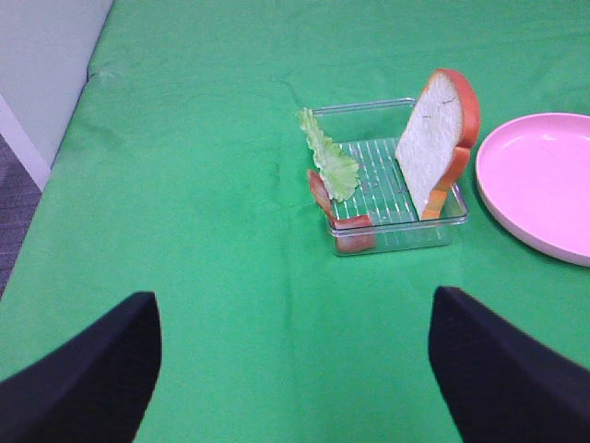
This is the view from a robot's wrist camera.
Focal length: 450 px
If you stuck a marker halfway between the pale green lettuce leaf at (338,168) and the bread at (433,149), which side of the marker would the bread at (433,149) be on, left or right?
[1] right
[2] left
[1] right
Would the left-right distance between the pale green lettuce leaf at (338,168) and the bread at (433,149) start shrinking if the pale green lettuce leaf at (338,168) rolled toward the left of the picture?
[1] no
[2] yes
[1] no
